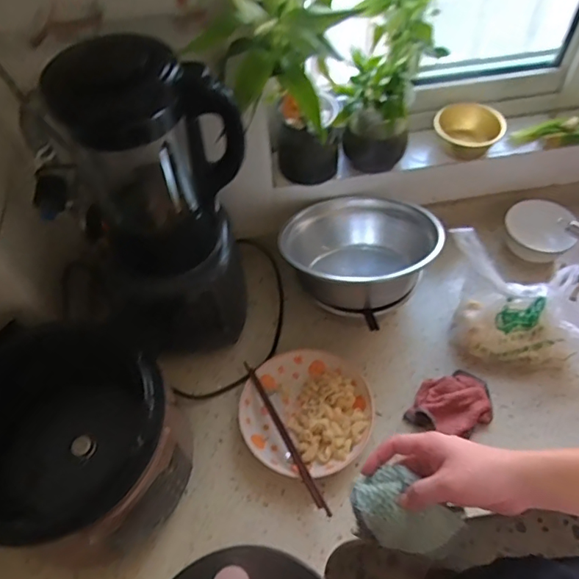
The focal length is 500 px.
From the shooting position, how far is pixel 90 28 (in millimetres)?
601

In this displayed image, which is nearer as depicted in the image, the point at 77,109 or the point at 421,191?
the point at 77,109

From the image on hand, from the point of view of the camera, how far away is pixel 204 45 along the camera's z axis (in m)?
0.545

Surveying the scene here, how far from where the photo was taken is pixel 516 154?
0.886 metres

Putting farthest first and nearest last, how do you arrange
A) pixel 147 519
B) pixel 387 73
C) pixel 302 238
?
pixel 302 238, pixel 387 73, pixel 147 519

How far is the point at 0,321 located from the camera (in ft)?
2.378

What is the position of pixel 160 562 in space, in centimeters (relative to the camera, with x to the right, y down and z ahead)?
(-17.1, 36.3, 67.0)

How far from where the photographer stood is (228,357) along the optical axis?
2.779 ft

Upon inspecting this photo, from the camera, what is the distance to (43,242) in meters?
0.781

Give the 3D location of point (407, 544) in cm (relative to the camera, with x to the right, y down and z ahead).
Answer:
(12.2, 26.3, 52.2)

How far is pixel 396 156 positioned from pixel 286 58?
0.319 m

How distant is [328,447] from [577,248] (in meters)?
0.532

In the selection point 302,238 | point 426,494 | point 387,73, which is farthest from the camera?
point 302,238

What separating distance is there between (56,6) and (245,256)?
46.6 centimetres

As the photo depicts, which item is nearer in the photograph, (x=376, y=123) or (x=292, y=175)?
(x=376, y=123)

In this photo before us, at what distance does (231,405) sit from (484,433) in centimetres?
38.8

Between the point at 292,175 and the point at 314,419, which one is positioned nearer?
the point at 314,419

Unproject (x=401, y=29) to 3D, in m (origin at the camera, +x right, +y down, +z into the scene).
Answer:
(0.159, -0.370, 0.716)

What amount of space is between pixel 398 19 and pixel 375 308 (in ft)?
1.365

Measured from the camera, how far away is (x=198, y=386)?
0.810 m

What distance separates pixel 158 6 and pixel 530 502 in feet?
2.145

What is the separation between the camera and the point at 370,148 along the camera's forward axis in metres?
0.828

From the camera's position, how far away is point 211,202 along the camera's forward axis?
27.31 inches
